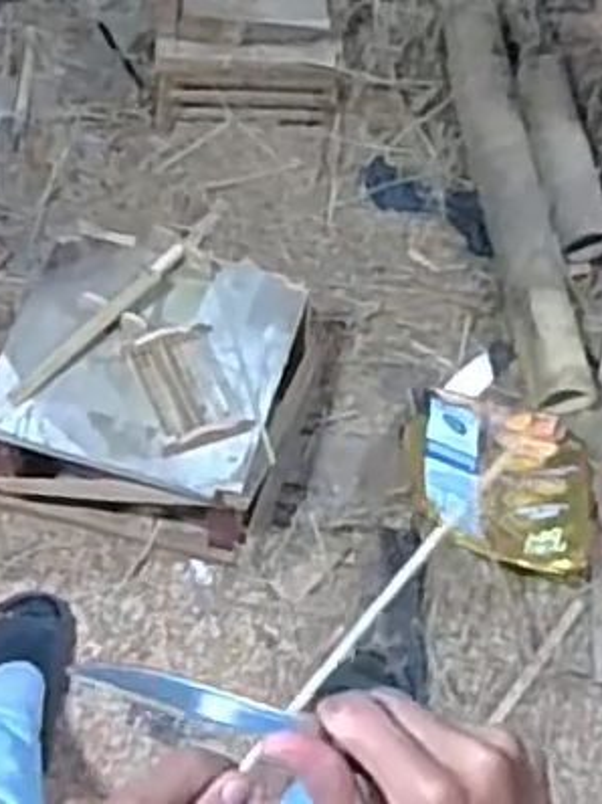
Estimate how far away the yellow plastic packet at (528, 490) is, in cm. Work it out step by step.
Endpoints: (414, 483), (592, 483)
Real span ~ 21.7 cm
Apparent span = 592 - 414 = 178 px
Focal length ~ 1180 px
Depth = focal length * real span / apparent span = 1180 * 21.7 / 178 = 143.9 cm
